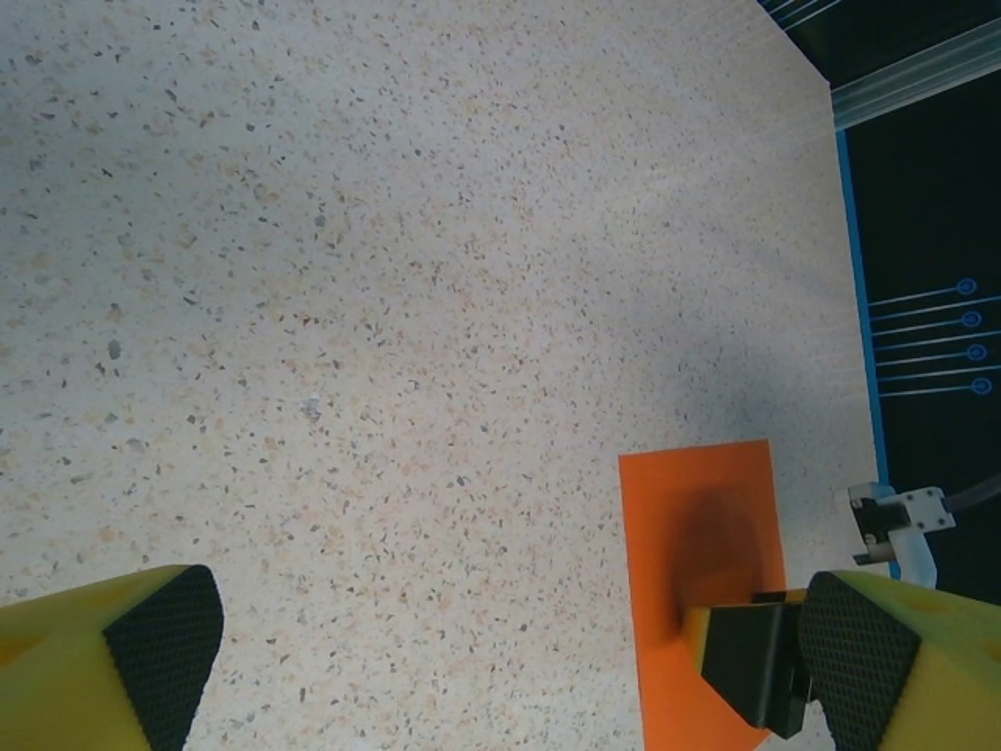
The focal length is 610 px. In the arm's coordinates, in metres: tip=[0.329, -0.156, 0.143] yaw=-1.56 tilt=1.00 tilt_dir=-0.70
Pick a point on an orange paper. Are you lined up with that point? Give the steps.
Orange paper: pixel (704, 543)
Going straight down, the gripper lands at: (205, 552)
Offset right in the image ~ 0.302 m
Offset up in the image ~ -0.007 m
Image right, in the arm's axes = (cos(yaw), sin(yaw)) = (cos(-1.56), sin(-1.56)) = (0.011, -1.000)
Image up, in the arm's axes = (-sin(yaw), cos(yaw)) = (1.000, 0.011)
Move = offset right * image right + offset up * image up = 0.302 * (0.011, -1.000) + (-0.007) * (1.000, 0.011) = (-0.004, -0.302) m
New position = tip + move = (0.329, -0.156) + (-0.004, -0.302) = (0.325, -0.458) m
Length of the move = sqrt((-0.004)**2 + (-0.302)**2) = 0.302 m
Lined up (within 0.02 m)? 0.302 >= 0.02, so no
